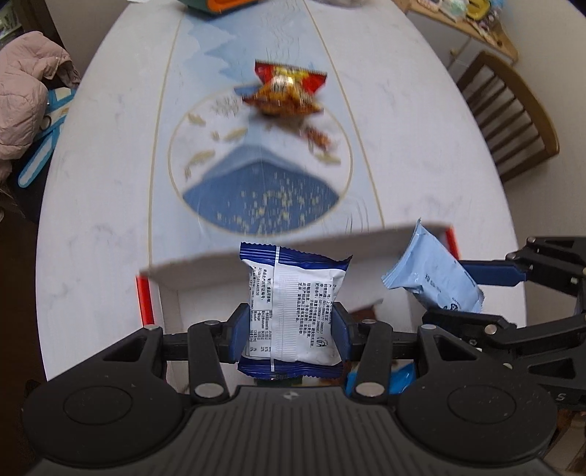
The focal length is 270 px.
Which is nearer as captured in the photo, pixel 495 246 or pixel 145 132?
pixel 145 132

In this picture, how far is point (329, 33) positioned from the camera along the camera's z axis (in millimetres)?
449

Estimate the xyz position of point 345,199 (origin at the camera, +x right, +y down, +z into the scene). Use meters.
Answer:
(0.071, -0.060, 0.347)

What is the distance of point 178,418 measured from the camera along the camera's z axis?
4.9cm

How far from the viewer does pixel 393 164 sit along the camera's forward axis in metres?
0.374

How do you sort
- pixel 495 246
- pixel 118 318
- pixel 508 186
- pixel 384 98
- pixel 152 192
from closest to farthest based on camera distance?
pixel 118 318 < pixel 152 192 < pixel 495 246 < pixel 384 98 < pixel 508 186

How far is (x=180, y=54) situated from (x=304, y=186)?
0.347 meters

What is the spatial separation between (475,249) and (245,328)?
390 millimetres

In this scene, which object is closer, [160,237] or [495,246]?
[160,237]

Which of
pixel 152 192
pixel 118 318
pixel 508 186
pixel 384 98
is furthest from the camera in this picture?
pixel 508 186

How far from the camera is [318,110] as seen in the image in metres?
0.327

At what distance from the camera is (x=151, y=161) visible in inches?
12.59

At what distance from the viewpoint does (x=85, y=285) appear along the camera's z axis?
0.268 meters

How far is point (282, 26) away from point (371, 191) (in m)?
0.403

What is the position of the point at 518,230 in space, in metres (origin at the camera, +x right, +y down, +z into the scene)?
(0.960, -0.065, 0.859)

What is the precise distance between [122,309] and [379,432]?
12.24 inches

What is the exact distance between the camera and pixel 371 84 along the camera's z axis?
0.417 m

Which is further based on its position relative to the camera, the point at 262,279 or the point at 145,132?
the point at 145,132

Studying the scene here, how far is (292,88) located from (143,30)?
42.0 centimetres

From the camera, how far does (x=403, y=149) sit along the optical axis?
0.386 m

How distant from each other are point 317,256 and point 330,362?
0.062m

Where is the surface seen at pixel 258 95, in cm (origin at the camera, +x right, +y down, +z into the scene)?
(-4.1, -19.3, 31.4)

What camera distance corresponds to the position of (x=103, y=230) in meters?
0.288
